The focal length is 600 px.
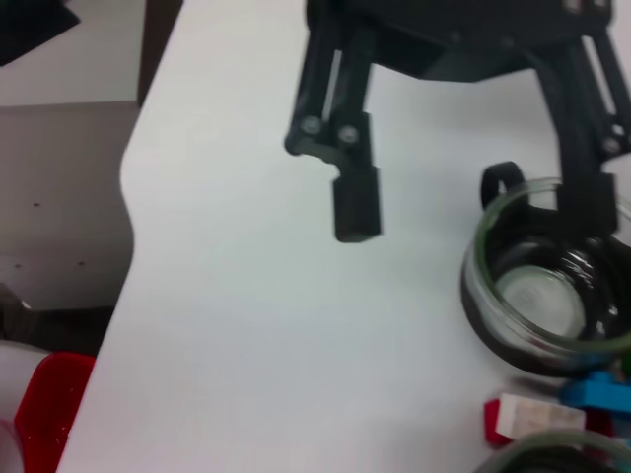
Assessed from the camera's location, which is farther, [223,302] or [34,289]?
[34,289]

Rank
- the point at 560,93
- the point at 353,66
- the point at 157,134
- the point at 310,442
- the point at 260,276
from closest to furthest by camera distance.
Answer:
the point at 353,66 → the point at 560,93 → the point at 310,442 → the point at 260,276 → the point at 157,134

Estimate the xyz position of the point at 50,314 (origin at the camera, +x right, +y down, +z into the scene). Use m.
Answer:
(-0.472, 0.130, 1.050)

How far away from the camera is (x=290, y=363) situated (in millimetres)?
265

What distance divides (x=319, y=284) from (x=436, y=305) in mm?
55

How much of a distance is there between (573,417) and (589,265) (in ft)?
0.23

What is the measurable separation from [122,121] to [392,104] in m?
0.39

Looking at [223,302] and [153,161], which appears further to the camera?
[153,161]

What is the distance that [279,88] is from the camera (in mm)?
341

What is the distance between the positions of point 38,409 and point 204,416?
0.56m

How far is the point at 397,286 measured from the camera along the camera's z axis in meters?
0.28

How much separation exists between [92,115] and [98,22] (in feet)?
0.38

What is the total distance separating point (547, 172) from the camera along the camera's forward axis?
0.31 m

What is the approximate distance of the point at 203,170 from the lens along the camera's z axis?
1.033 feet

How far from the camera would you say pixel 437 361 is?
263 mm

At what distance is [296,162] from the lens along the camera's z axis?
316 millimetres

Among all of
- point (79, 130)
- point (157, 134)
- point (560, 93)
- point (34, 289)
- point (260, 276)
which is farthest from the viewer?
point (34, 289)

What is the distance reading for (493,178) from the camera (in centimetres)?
26.6

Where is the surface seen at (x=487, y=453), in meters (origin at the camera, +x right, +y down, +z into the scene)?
(0.067, 0.087, 0.245)

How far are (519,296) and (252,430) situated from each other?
13.3 centimetres

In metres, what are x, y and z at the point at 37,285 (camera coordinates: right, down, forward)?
(-0.443, 0.070, 0.942)

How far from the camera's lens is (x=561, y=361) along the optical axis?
0.758ft

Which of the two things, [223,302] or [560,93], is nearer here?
[560,93]
